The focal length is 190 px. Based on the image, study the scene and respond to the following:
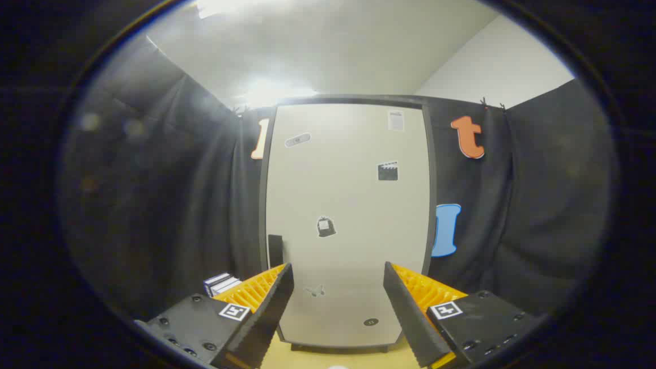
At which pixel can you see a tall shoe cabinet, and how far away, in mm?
(345, 207), 341 mm

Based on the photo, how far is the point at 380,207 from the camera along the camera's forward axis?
33.3 centimetres

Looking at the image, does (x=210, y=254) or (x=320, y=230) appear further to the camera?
(x=210, y=254)

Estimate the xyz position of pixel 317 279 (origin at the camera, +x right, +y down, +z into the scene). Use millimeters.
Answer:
(-24, 210, 316)

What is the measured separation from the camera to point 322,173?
358 millimetres

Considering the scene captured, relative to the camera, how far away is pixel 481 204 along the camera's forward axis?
678mm

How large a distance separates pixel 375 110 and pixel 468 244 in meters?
0.85

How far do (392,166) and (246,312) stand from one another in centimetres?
34.5

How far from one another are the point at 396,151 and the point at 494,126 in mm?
865

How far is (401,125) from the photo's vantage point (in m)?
0.35

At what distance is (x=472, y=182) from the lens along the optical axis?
27.99 inches

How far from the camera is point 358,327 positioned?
28.5cm

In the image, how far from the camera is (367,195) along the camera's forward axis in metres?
0.34

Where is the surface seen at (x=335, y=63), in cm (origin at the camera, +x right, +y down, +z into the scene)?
(4.5, -141.9, 151.8)

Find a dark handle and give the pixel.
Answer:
[275, 250]

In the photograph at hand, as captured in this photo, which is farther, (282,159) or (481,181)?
(481,181)

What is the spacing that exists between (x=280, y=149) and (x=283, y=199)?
12.0 cm

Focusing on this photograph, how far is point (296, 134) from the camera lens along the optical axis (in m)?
0.38

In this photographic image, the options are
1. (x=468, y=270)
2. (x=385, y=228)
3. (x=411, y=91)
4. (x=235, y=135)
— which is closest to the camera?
(x=385, y=228)
